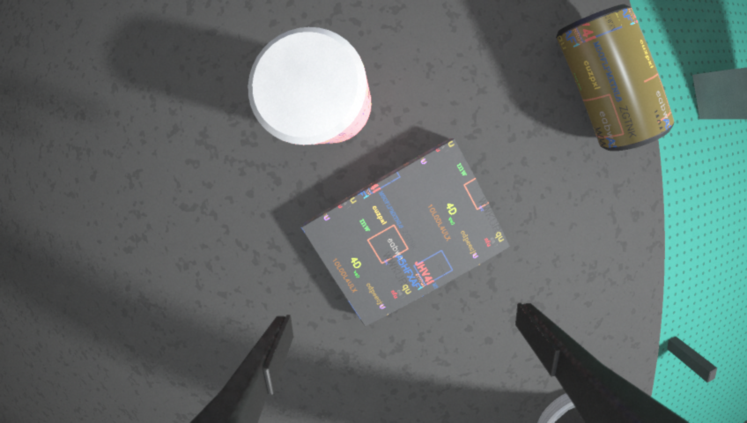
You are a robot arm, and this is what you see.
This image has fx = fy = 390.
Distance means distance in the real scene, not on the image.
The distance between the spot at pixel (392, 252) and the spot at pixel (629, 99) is 22.8cm.
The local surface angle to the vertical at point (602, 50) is 49°.
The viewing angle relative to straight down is 11°.
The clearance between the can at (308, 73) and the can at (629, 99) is 16.4cm.
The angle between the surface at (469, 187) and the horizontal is 0°.
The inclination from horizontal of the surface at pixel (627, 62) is 15°.
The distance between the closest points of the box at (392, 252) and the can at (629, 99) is 11.3cm.
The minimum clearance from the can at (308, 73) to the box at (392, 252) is 4.2cm.
